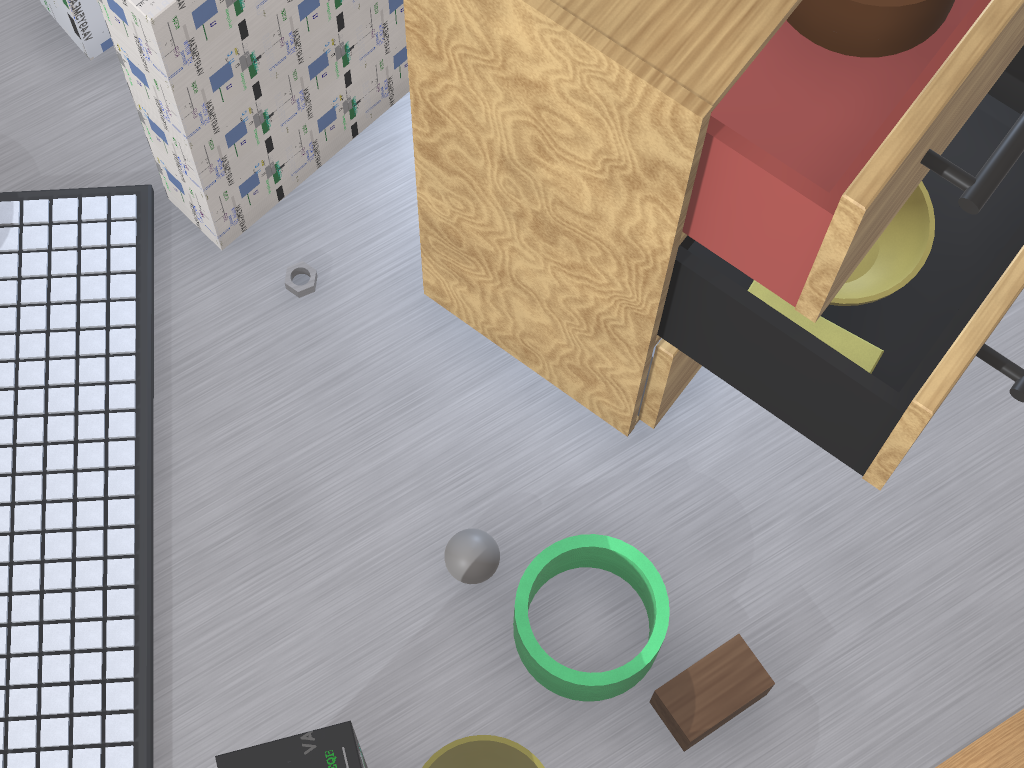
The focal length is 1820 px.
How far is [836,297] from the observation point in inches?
40.27

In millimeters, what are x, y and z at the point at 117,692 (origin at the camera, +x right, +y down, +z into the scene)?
(-234, 183, 1080)

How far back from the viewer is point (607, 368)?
3.560ft

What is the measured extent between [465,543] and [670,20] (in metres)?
0.412

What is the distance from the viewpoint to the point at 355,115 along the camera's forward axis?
3.962 ft

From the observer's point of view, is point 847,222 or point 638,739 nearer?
point 847,222

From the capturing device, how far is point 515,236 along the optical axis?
1.012 metres

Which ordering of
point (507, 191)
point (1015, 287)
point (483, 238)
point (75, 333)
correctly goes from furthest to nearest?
point (75, 333) → point (483, 238) → point (507, 191) → point (1015, 287)

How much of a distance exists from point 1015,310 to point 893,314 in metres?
0.198

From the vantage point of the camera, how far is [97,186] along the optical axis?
1.217 metres

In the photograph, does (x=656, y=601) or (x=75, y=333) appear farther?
(x=75, y=333)

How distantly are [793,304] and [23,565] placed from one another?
1.668 ft

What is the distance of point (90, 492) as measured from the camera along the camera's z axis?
1.124 metres

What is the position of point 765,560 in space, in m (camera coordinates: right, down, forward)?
(0.158, 0.110, 1.133)

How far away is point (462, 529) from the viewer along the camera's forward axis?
113.7cm

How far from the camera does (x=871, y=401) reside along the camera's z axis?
0.920 meters

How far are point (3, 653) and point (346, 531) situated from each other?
0.218 meters
